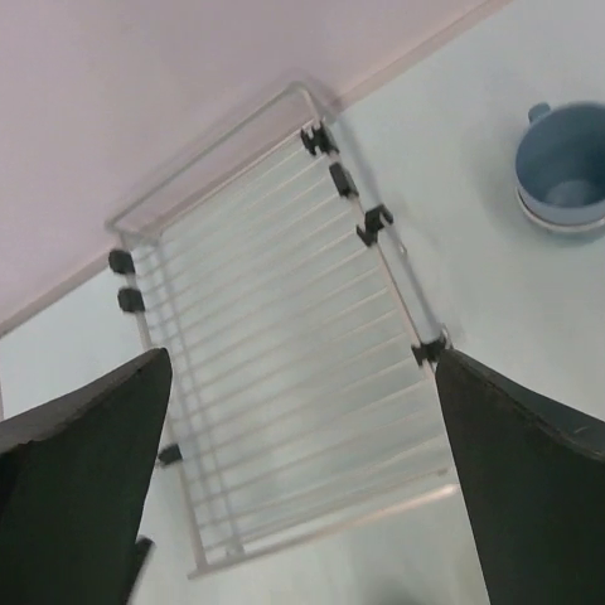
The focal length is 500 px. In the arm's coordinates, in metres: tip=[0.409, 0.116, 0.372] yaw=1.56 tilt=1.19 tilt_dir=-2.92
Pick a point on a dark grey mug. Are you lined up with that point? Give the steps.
Dark grey mug: at (582, 150)
Going straight down, the gripper lands at: (503, 401)
Offset right in the picture ≈ 0.089 m
Offset up in the picture ≈ 0.187 m
Picture right, in the arm's axes = (cos(yaw), sin(yaw)) = (cos(1.56), sin(1.56)) = (0.011, 1.000)
Picture up, in the arm's axes = (-sin(yaw), cos(yaw)) = (-1.000, 0.011)
Move = offset right × picture right + offset up × picture up = 0.089 × (0.011, 1.000) + 0.187 × (-1.000, 0.011) = (-0.186, 0.091) m
Target = tip + move = (0.409, 0.116) + (-0.186, 0.091) = (0.223, 0.207) m
Distance to move = √((-0.186)² + 0.091²) = 0.207 m
Lined up (within 0.02 m)? 0.207 ≥ 0.02, so no
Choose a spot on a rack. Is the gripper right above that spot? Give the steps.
Rack: at (305, 429)
Going straight down, the gripper lands at: (503, 401)
Offset right in the picture ≈ -0.207 m
Offset up in the picture ≈ -0.024 m
Picture right, in the arm's axes = (cos(yaw), sin(yaw)) = (cos(1.56), sin(1.56)) = (0.011, 1.000)
Picture up, in the arm's axes = (-sin(yaw), cos(yaw)) = (-1.000, 0.011)
Move = offset right × picture right + offset up × picture up = -0.207 × (0.011, 1.000) + (-0.024) × (-1.000, 0.011) = (0.022, -0.207) m
Target = tip + move = (0.409, 0.116) + (0.022, -0.207) = (0.431, -0.091) m
Distance to move = √(0.022² + (-0.207)²) = 0.208 m
Lined up (within 0.02 m)? 0.208 ≥ 0.02, so no
